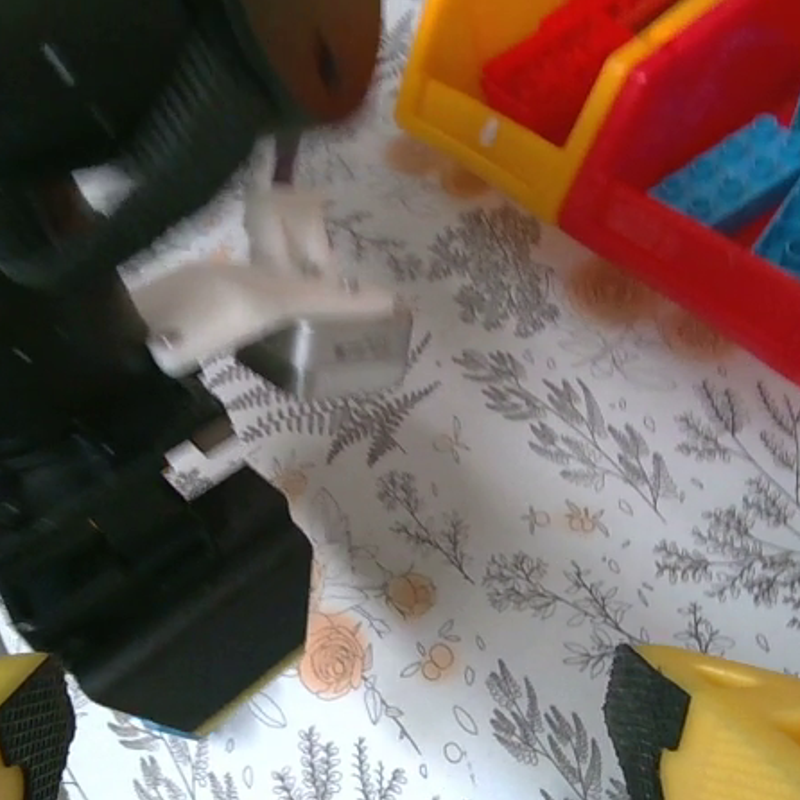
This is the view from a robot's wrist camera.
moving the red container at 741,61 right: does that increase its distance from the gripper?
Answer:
Yes.
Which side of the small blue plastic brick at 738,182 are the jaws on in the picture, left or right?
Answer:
left
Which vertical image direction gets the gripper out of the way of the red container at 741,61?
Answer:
down
